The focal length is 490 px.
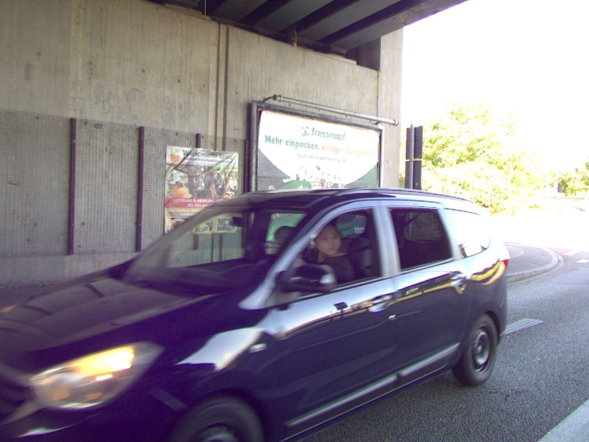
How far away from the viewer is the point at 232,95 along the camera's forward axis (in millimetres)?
9173

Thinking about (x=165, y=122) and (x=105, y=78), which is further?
(x=165, y=122)

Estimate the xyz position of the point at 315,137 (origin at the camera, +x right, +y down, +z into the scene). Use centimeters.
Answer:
(45, -173, 1042)

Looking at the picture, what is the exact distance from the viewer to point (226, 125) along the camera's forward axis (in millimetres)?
9118

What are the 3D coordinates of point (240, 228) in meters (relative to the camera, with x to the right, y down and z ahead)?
(-0.36, 0.05, 3.28)

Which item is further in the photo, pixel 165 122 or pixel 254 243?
pixel 165 122

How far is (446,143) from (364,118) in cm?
5760

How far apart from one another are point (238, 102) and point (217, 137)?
80cm

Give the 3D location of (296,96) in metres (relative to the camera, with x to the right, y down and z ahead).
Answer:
(0.05, -2.51, 10.14)

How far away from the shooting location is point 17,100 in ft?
22.7

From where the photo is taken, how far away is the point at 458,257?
404 cm

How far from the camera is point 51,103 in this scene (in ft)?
23.6

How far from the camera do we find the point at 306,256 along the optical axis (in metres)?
4.16

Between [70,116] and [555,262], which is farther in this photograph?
[555,262]

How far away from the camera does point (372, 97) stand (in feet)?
38.2

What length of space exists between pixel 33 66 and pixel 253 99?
3.78 metres

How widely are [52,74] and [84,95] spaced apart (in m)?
0.51

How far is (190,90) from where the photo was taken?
8.59 meters

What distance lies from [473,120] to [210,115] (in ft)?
184

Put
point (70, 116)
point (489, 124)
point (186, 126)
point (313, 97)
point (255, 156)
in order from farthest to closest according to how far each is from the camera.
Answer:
point (489, 124)
point (313, 97)
point (255, 156)
point (186, 126)
point (70, 116)

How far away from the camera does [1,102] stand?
6.77m

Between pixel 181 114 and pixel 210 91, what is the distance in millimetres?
769

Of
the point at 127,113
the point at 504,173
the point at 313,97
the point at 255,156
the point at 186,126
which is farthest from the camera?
the point at 504,173
